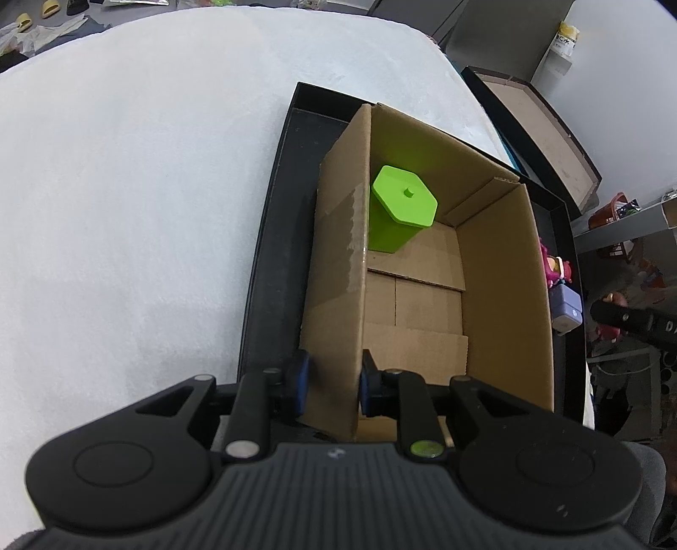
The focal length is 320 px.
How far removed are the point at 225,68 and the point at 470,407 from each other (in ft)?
1.201

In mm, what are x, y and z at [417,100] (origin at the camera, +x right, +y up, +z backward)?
(110, 245, -363)

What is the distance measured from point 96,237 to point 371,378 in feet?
0.723

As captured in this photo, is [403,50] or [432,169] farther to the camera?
[403,50]

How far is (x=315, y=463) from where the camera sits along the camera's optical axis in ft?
0.179

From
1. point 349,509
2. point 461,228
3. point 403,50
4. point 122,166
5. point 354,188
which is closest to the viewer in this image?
point 349,509

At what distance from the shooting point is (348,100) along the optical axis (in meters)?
0.281

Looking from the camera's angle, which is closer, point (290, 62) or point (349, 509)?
point (349, 509)

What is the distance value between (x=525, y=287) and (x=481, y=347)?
2.55 inches

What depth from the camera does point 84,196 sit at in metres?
0.189

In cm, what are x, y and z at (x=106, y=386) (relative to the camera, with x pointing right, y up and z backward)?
(-15.8, -7.2, -16.6)

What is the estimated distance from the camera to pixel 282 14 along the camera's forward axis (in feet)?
1.083

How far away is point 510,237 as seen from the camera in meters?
0.233

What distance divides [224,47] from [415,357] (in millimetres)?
391

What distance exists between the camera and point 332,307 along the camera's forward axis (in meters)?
0.165

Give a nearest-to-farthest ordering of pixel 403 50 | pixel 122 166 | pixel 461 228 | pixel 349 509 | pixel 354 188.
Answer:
pixel 349 509 → pixel 354 188 → pixel 122 166 → pixel 461 228 → pixel 403 50

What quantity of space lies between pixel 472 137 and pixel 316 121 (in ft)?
0.767

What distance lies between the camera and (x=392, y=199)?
0.713ft

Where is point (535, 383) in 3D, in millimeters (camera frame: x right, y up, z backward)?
(144, -73, -185)

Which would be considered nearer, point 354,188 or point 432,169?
point 354,188

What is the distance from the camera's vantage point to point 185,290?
0.676 ft

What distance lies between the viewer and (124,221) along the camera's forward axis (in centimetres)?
19.9

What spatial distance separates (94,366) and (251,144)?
22.4 cm
